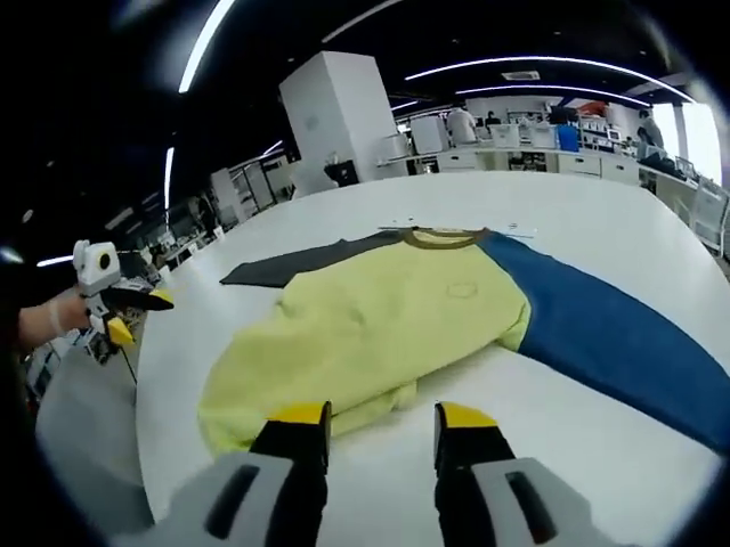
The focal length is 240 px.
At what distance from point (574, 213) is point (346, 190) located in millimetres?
1011

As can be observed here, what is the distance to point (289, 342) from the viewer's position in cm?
22.3

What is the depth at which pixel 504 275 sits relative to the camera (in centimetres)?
23.3

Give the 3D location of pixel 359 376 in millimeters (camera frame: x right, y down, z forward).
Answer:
(-14, 68, 180)

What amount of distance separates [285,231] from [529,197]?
70.8 cm

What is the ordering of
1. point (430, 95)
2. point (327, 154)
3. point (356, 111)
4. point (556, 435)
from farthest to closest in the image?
point (430, 95)
point (327, 154)
point (356, 111)
point (556, 435)

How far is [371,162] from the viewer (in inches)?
105.08

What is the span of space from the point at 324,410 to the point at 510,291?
192 mm

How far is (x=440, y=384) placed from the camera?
15.7cm

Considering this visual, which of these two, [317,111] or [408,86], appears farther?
[408,86]

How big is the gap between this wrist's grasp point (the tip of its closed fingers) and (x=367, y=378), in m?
0.053

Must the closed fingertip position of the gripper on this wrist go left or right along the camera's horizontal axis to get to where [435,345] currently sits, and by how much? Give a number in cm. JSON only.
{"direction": "right", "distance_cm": 3.3}

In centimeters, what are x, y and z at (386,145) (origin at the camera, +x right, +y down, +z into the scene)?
(8.6, -162.2, 232.3)

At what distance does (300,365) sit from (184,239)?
19.953 ft

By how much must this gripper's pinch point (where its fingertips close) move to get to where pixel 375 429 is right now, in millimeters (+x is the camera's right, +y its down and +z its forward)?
(-13, 36, 13)

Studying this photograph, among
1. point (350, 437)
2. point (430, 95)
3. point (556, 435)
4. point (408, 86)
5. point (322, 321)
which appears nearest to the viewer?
point (556, 435)

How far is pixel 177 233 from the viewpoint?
420.5cm

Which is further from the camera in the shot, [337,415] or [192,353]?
[192,353]

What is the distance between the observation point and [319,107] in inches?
91.26

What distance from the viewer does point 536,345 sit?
0.503 ft

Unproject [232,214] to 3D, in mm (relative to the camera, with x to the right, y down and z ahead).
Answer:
(-3714, -1936, 5072)

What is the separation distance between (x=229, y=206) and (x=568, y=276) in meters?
6.615

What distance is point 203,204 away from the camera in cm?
454.0

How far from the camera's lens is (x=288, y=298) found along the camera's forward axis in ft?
0.966

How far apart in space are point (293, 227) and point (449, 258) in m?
0.605

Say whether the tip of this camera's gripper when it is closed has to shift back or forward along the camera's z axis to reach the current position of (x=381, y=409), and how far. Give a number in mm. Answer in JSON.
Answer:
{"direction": "forward", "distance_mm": 22}

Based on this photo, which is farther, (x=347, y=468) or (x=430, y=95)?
(x=430, y=95)
